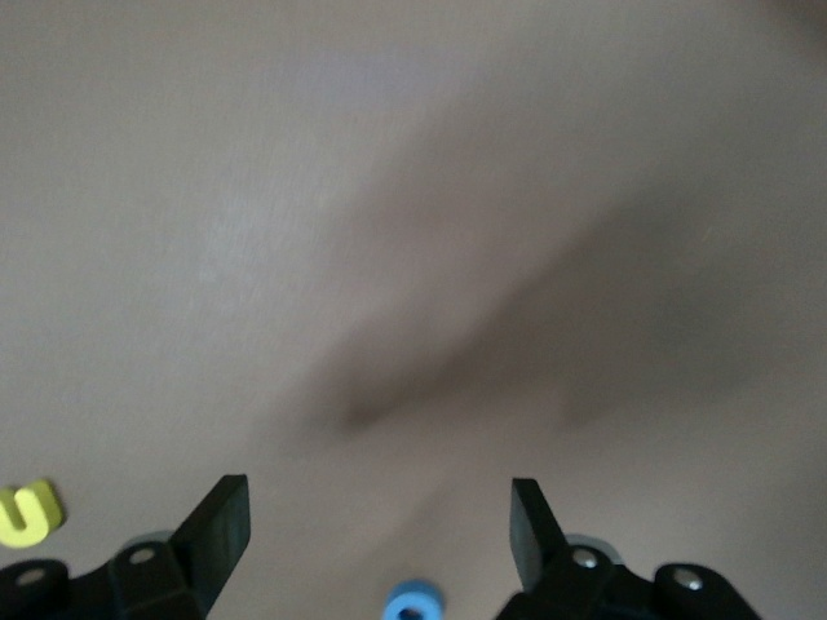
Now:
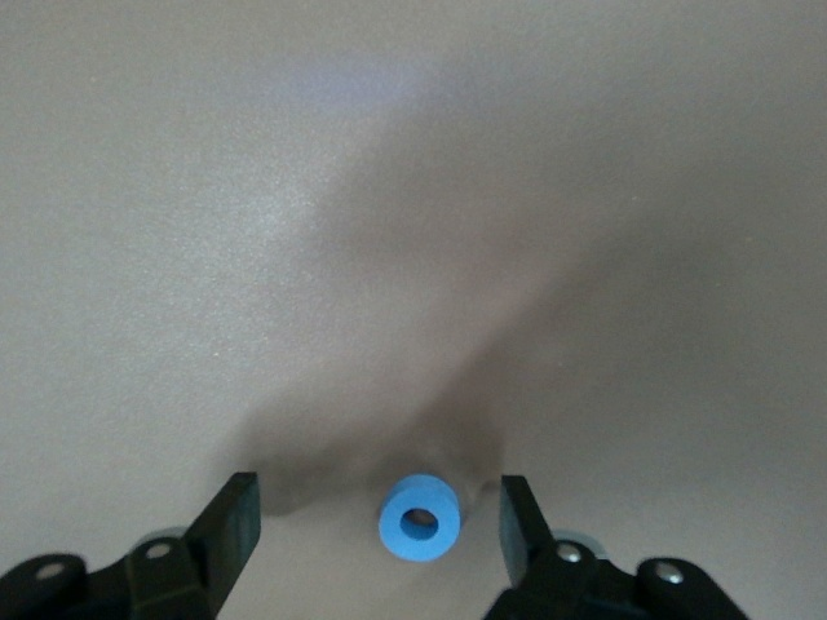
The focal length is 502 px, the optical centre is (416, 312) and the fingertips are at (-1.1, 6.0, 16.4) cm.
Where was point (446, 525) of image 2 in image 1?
[430, 615]
